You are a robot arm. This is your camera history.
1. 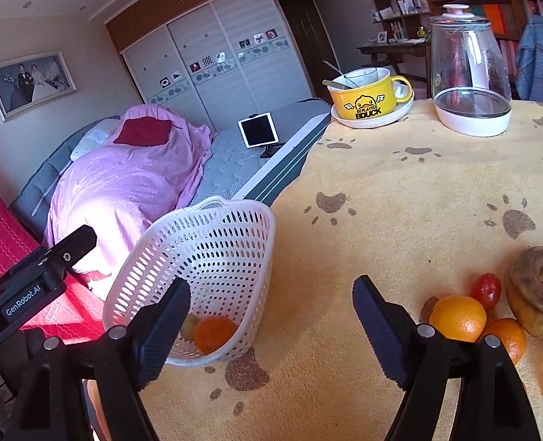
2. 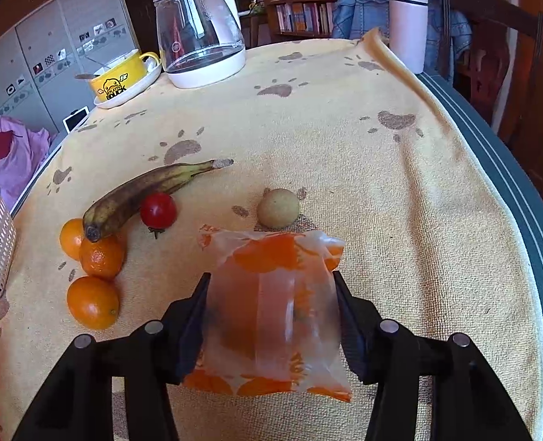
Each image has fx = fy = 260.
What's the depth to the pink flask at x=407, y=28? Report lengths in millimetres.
264 millimeters
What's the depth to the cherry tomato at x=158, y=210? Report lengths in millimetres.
178 millimeters
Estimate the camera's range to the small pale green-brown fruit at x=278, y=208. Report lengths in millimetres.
161 millimeters
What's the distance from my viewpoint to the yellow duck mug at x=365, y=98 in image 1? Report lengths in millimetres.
395 millimeters
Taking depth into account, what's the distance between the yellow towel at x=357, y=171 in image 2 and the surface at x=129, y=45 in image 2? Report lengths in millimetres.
3726 millimeters
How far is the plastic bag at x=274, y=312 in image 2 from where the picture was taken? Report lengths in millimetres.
90 millimeters
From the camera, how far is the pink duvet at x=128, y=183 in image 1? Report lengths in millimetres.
1091 millimeters
